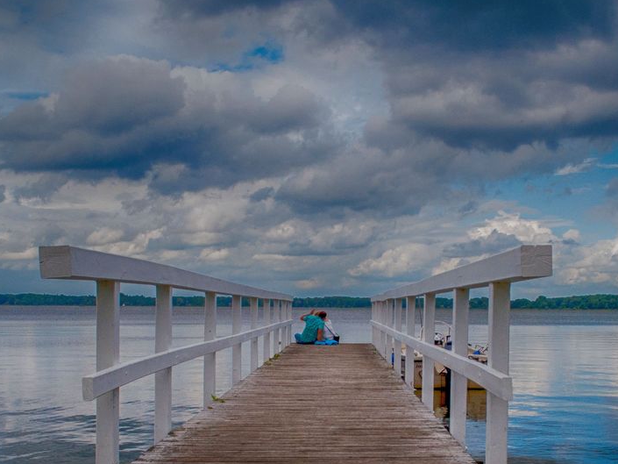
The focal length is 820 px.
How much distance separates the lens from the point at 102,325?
4925 mm

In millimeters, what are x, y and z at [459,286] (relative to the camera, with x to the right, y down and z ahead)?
(1080, 390, 5876)

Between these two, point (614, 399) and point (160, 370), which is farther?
point (614, 399)

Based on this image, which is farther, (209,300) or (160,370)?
(209,300)

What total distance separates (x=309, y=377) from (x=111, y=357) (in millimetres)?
6819

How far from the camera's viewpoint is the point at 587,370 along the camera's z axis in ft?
102

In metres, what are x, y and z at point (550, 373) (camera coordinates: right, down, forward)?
(8.62, 5.03, 29.27)

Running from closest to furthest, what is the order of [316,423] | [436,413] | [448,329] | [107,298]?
[107,298] → [316,423] → [436,413] → [448,329]

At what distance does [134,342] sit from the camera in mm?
47833

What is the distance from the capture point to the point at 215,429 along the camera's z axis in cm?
706

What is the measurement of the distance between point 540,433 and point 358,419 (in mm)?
9862

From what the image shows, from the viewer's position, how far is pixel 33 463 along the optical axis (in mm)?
13014

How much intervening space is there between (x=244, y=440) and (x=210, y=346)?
5.58 feet

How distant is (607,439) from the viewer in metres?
15.9

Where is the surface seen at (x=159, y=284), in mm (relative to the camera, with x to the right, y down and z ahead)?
(-1117, 395, 6185)

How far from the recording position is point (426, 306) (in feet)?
26.9

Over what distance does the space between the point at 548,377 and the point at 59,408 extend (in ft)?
53.1

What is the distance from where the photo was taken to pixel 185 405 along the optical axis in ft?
63.3

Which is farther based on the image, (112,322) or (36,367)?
(36,367)

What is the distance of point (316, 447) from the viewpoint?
6232mm

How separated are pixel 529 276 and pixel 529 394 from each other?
19.9m

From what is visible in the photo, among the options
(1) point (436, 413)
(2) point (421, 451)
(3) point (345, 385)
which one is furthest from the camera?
(1) point (436, 413)

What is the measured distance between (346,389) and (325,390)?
1.13 feet
